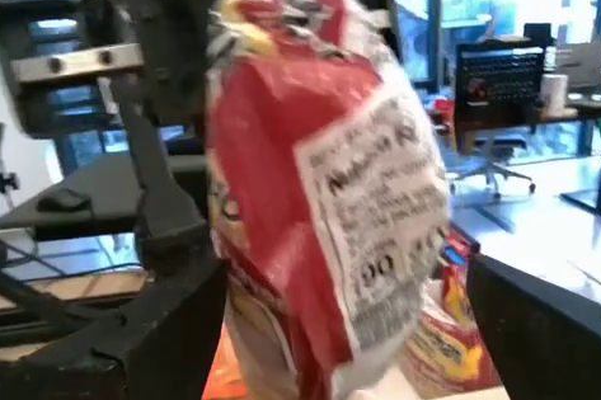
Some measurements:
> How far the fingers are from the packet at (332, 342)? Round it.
1in
